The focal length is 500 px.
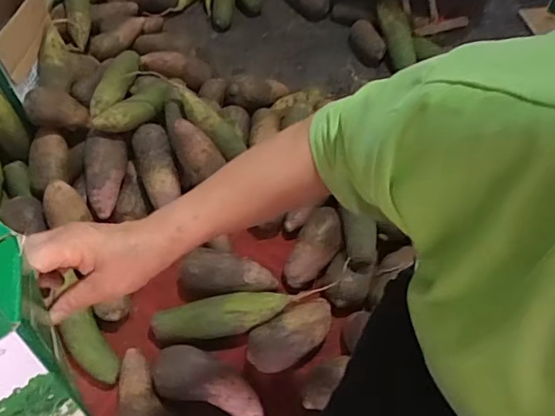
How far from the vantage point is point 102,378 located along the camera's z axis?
2.564ft

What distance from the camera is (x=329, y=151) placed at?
41.6 cm

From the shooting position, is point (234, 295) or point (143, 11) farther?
point (143, 11)

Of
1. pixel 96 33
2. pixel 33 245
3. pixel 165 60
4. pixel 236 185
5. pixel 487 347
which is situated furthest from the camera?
pixel 96 33

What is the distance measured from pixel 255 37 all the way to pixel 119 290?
996 mm

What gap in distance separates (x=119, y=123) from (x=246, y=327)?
1.390 feet

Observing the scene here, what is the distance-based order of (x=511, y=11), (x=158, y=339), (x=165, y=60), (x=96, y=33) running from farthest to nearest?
1. (x=511, y=11)
2. (x=96, y=33)
3. (x=165, y=60)
4. (x=158, y=339)

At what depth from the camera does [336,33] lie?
1.252 m

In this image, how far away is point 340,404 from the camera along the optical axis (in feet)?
1.828

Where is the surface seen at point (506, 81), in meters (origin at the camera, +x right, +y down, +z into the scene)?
(0.112, -0.062, 0.254)

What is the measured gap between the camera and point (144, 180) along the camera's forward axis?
0.892 metres

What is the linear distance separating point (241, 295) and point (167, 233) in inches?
17.10

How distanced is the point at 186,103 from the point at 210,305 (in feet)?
1.181

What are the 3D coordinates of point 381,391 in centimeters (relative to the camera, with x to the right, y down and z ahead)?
(11.4, 20.3, 56.2)

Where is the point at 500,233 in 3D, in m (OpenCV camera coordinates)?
(0.117, 0.013, 0.272)

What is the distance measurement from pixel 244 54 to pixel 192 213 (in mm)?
907

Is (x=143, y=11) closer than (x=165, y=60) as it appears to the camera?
No

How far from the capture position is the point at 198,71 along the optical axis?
3.549ft

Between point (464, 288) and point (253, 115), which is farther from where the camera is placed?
point (253, 115)

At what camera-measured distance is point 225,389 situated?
0.759 m

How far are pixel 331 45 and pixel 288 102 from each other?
27.3cm

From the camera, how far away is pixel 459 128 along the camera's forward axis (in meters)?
0.269

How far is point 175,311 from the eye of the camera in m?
0.822
